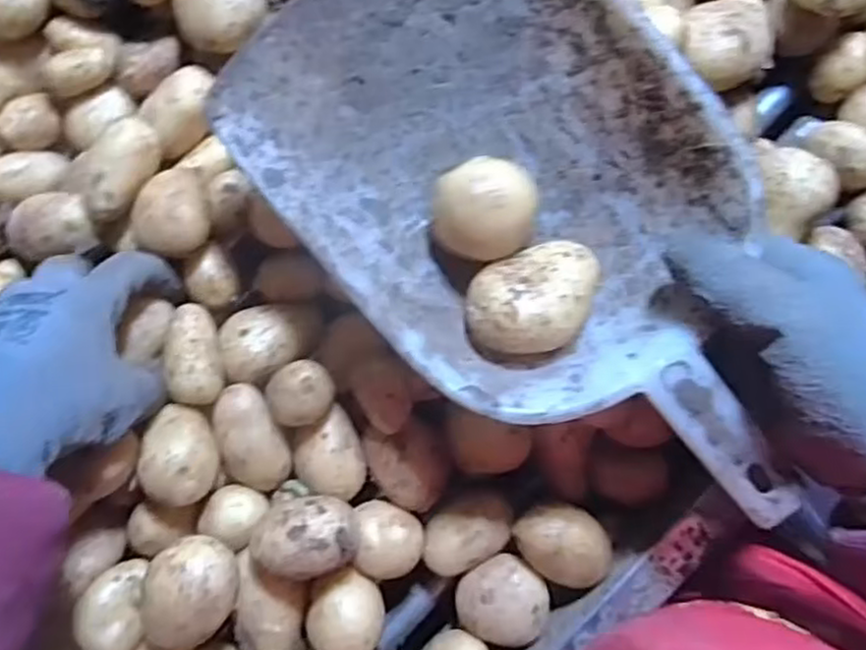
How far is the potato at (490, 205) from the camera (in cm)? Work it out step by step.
Opposite edges: (480, 157), (480, 266)
Actual span ≈ 5.5 cm
Span in pixels = 266 - 157 = 109 px
Focal length ≈ 710 px
Distance from the camera = focal length * actual span / span in pixels = 710 * 5.5 / 109 = 35.8 cm
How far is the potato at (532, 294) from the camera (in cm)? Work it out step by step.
Opposite edges: (464, 300), (594, 300)
Actual span ≈ 6.5 cm
Span in pixels = 594 - 464 = 130 px
Distance from the camera = focal length * actual span / span in pixels = 710 * 6.5 / 130 = 35.5 cm
